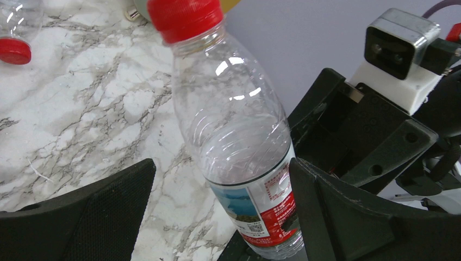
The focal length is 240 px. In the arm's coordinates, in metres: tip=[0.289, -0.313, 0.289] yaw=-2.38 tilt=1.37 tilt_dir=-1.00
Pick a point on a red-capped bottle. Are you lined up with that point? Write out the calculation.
Red-capped bottle: at (13, 49)
Going straight down, the gripper lands at: (221, 162)
Gap right in the picture ≈ -0.132 m
Gap up in the picture ≈ 0.163 m
Picture right, in the arm's axes = (cos(yaw), sin(yaw)) = (cos(-2.38), sin(-2.38)) = (-0.724, -0.690)
Picture up, in the arm's axes = (-sin(yaw), cos(yaw)) = (0.690, -0.724)
Move = gap right × picture right + gap up × picture up = -0.132 × (-0.724, -0.690) + 0.163 × (0.690, -0.724) = (0.208, -0.027) m
Target = tip + move = (0.289, -0.313) + (0.208, -0.027) = (0.497, -0.340) m
Length of the move = √(0.208² + (-0.027)²) = 0.210 m
Lined up (within 0.02 m)? 0.210 ≥ 0.02, so no
